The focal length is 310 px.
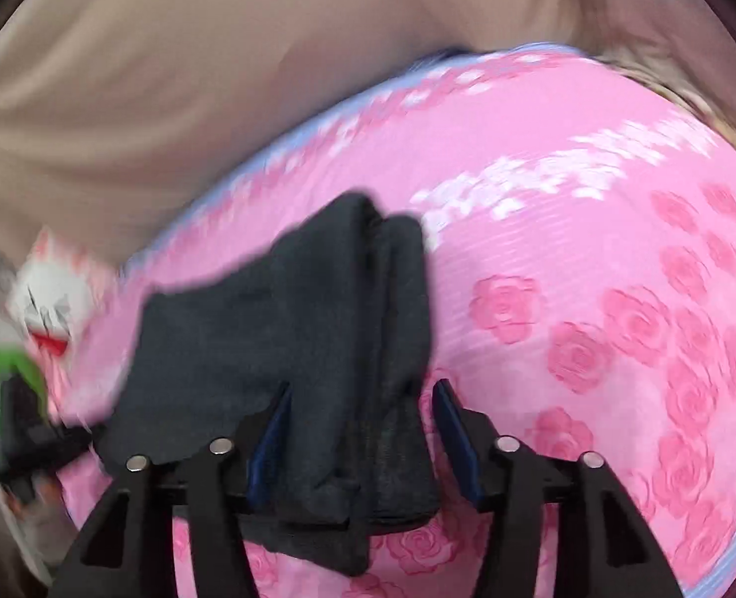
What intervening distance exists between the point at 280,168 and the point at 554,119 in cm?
39.2

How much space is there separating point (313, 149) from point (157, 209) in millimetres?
417

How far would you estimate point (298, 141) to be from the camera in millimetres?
474

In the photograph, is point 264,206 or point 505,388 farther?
point 264,206

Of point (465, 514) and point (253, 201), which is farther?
point (253, 201)

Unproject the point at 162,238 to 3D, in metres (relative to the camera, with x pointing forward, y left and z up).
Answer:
(0.626, 0.510, 0.154)

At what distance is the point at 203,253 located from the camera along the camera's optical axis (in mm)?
419

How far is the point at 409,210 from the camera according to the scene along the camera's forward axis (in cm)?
23.3

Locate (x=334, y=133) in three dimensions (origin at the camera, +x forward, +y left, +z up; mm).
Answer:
(425, 52, 259)

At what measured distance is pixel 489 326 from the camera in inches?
5.68

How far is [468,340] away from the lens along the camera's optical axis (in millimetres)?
145

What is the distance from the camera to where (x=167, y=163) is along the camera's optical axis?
18.39 inches

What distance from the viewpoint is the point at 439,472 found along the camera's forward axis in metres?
0.11

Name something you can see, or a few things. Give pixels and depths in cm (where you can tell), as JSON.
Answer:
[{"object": "pants", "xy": [291, 322]}, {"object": "sheet", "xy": [589, 282], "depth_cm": 12.7}]

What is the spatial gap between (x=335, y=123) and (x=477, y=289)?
1.374ft

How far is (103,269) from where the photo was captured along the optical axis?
2.129ft

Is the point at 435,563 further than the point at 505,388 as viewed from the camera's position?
No

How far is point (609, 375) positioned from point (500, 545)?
97 millimetres
